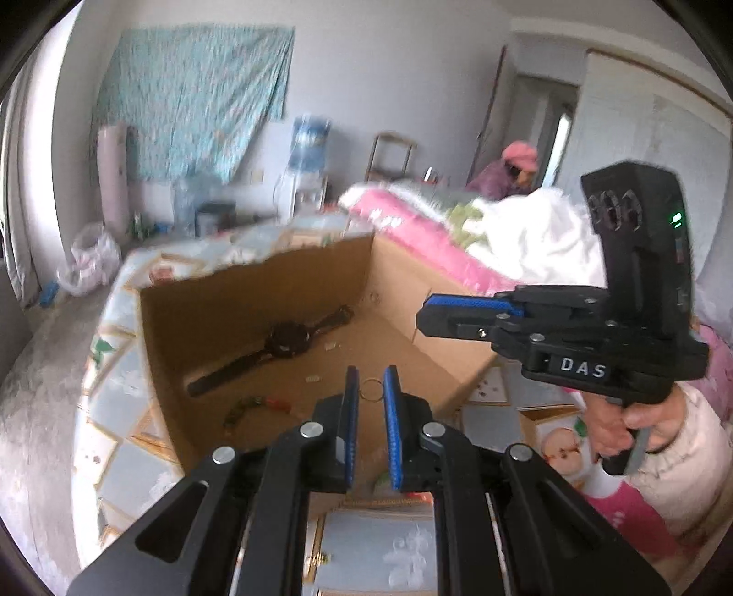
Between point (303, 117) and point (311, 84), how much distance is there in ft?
0.928

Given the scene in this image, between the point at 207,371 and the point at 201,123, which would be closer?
the point at 207,371

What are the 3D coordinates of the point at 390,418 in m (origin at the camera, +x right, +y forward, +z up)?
(0.008, 0.087, -0.036)

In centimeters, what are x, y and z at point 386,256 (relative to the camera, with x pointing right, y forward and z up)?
(2.6, 36.1, 6.8)

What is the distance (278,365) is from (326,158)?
205.6 cm

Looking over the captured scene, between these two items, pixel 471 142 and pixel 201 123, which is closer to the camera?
pixel 201 123

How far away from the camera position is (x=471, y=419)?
0.286m

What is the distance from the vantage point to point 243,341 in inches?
11.98

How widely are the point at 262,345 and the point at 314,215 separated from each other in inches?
18.25

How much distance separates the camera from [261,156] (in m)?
1.769

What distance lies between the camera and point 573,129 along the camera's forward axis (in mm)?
1639

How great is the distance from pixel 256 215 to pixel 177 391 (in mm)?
2044

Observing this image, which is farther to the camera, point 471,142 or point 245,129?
point 471,142

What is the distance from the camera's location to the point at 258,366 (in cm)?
29.2

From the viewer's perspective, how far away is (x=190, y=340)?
251mm

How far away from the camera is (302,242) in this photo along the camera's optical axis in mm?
563

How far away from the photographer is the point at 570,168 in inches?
72.71

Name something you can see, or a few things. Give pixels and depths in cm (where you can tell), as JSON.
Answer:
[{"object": "black wristwatch", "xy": [284, 342], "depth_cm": 31.2}, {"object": "open cardboard box", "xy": [206, 317], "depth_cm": 25.5}, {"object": "patterned sheet", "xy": [119, 381]}, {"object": "pink hat", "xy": [518, 161], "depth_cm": 125.4}, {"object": "thin ring", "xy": [372, 391]}]
